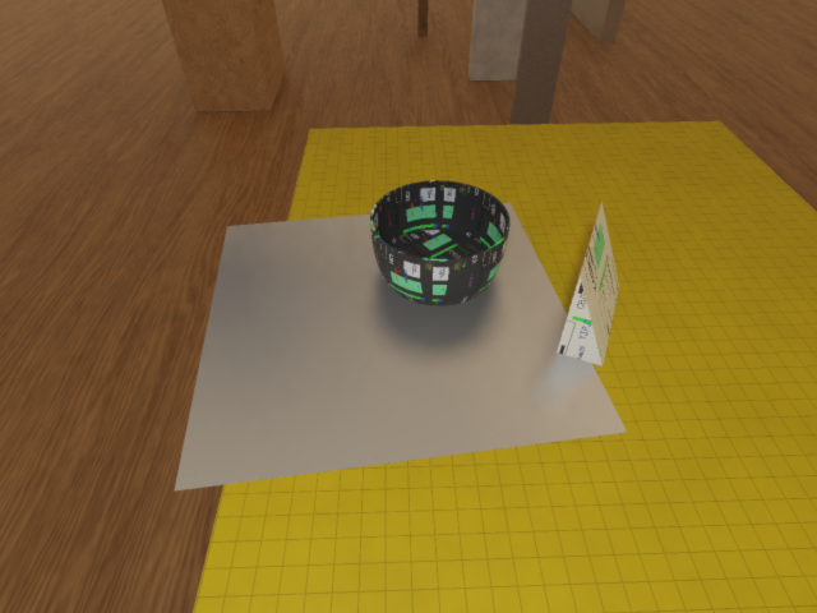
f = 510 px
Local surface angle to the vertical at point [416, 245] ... 90 deg
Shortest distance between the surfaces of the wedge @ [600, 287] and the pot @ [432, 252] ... 3.3 inches
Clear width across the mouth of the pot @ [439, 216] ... 5.9 inches
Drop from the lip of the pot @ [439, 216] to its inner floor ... 2.6 inches
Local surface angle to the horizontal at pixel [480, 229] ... 79 deg
